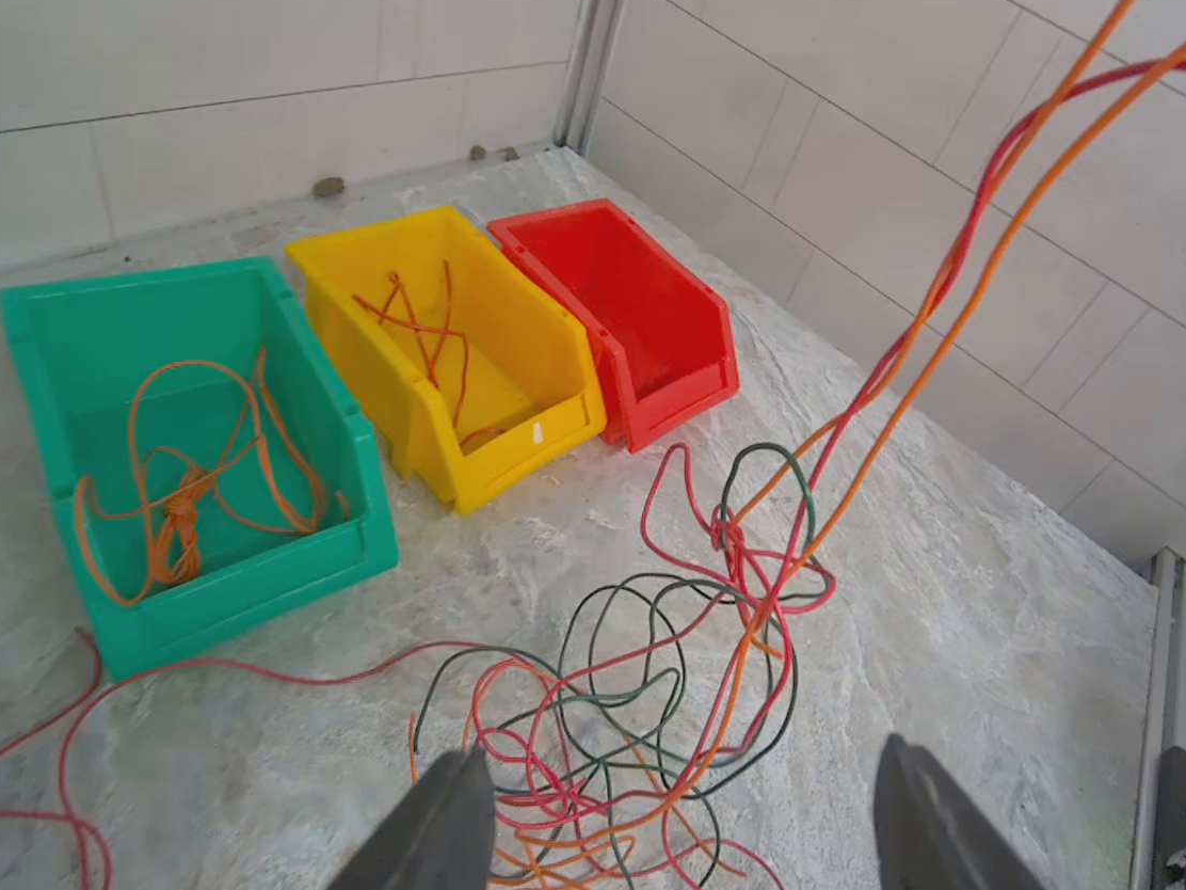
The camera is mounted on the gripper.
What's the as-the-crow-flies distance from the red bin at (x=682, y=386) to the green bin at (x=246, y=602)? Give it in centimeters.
It comes to 27.8 centimeters.
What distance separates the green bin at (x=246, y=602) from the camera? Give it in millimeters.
About 319 millimeters.
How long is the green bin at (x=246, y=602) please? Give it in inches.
That's around 7.1 inches.
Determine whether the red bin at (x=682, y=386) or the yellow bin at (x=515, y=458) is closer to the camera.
The yellow bin, it seems.
